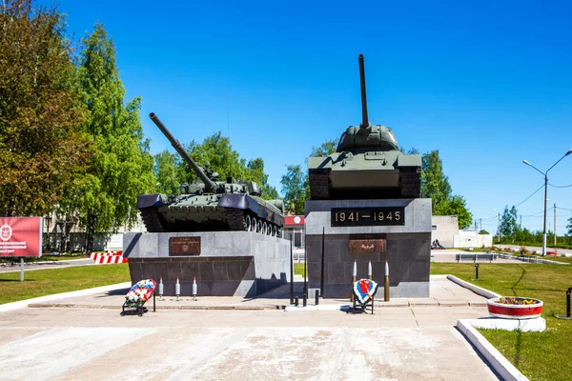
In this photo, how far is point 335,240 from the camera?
16.5 meters

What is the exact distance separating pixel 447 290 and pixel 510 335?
27.5ft

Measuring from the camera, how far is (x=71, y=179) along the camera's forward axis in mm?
35438

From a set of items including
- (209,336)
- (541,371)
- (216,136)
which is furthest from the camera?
(216,136)

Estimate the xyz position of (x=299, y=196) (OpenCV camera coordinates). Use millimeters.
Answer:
(1843, 826, 77125)

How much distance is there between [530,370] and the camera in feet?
24.1

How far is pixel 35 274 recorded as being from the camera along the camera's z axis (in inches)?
1090

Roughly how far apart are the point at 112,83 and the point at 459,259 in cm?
2999

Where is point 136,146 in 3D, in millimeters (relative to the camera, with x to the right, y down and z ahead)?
(-12794, -3801, 49594)

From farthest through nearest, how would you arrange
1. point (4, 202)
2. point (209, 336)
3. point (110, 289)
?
point (4, 202) → point (110, 289) → point (209, 336)

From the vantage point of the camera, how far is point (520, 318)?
10.3m

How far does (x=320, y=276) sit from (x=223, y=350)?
7.23m

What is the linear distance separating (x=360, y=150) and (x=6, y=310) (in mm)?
10740

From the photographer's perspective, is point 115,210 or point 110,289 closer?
point 110,289

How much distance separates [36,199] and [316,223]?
796 inches

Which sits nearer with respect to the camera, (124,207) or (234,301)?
(234,301)

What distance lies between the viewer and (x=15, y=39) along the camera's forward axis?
32.8m

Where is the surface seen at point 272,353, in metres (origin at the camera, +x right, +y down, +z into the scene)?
(-0.22, 2.58, 9.11)

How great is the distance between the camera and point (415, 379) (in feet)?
24.2

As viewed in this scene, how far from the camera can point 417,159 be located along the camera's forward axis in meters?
15.9

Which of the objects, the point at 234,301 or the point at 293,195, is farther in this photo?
the point at 293,195

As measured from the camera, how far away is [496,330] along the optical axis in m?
10.2

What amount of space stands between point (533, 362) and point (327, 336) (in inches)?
147
